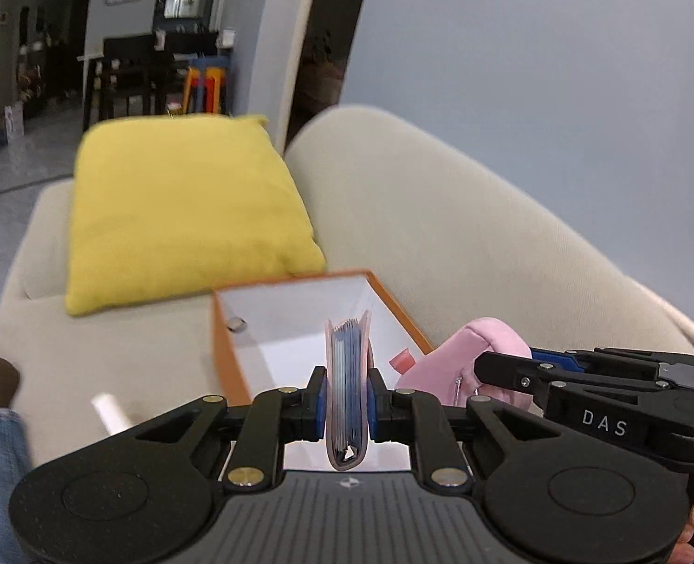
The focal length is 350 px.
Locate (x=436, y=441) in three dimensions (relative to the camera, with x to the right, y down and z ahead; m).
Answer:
(0.021, 0.037, 0.073)

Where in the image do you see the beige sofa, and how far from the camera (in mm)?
(440, 225), 419 mm

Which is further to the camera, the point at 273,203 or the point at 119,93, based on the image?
the point at 119,93

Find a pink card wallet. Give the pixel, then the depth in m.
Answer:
(347, 392), 0.124 m

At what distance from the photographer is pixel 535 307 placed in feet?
1.05

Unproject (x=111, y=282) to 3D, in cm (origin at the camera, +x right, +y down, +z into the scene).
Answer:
(-34.9, -0.4, 43.1)

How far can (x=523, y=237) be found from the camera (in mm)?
343

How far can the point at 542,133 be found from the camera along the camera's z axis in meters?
0.44

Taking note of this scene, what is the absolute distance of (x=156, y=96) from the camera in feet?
7.38

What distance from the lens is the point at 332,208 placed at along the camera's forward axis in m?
0.58

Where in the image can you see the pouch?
[468,355]

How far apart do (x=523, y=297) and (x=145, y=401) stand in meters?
0.45

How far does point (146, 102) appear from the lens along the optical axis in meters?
2.26

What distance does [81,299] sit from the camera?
416 mm

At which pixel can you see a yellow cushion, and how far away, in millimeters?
[180, 206], 504 millimeters

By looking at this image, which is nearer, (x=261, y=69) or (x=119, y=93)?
(x=261, y=69)

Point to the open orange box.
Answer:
(229,350)

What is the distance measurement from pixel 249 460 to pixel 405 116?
0.77 meters

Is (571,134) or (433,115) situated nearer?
(571,134)

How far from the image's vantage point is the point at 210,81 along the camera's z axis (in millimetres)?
1904

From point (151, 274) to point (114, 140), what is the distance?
29.7 centimetres

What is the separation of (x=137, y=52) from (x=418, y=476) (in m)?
3.05
